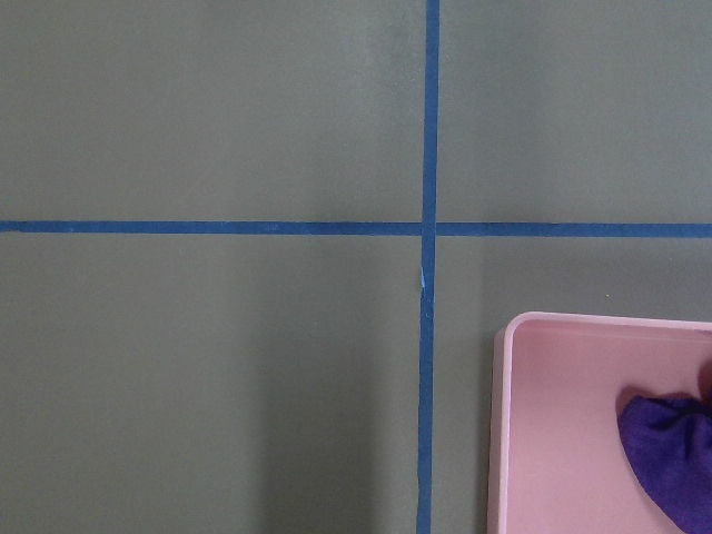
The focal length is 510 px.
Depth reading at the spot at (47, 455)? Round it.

40 centimeters

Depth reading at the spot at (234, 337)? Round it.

40 centimeters

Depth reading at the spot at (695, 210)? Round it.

36 centimeters

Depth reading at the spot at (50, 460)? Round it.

40 centimeters

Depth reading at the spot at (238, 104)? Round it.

41 centimeters

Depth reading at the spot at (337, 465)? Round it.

38 centimeters

